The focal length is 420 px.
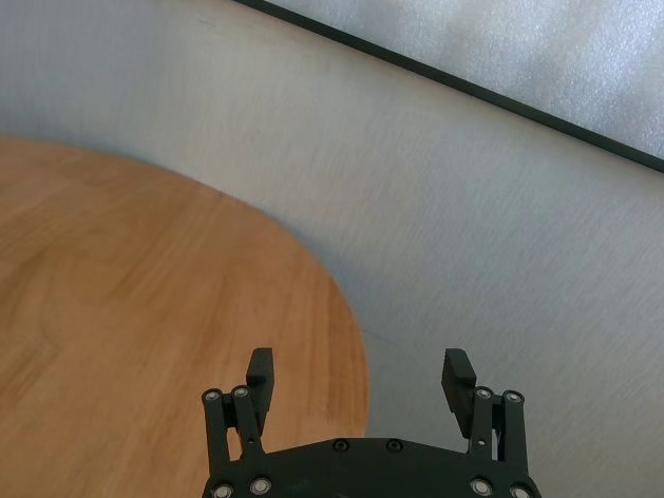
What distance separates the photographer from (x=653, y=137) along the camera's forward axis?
0.420 metres

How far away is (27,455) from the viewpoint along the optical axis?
0.228 meters

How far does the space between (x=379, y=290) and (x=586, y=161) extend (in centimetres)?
29.8

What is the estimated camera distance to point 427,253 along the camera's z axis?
0.553m

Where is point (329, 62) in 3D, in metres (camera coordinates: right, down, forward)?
(-0.002, -0.219, 0.489)

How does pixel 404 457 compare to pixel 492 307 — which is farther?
pixel 492 307

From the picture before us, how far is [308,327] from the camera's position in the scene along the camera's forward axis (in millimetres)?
402

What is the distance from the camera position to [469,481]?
9.9 cm

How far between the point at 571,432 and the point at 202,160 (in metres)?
0.661

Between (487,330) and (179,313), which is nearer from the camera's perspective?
(179,313)

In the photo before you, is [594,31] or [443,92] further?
[443,92]

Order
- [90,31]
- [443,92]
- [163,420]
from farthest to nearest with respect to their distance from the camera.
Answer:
[90,31] > [443,92] > [163,420]

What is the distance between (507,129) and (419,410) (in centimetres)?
44.0

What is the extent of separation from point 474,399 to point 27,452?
24.4 centimetres

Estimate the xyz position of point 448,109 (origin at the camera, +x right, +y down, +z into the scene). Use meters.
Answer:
(0.133, -0.160, 0.476)

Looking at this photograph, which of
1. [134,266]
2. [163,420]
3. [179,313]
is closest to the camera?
[163,420]

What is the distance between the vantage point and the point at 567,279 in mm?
517

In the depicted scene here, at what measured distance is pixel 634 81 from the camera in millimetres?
406

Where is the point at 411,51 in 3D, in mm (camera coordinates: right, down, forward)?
(85, -214, 448)

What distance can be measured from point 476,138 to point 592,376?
0.362 m

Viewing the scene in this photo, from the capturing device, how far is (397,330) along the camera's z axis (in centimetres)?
61.1

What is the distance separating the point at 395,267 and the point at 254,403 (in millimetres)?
446

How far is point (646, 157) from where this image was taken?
43.3 centimetres
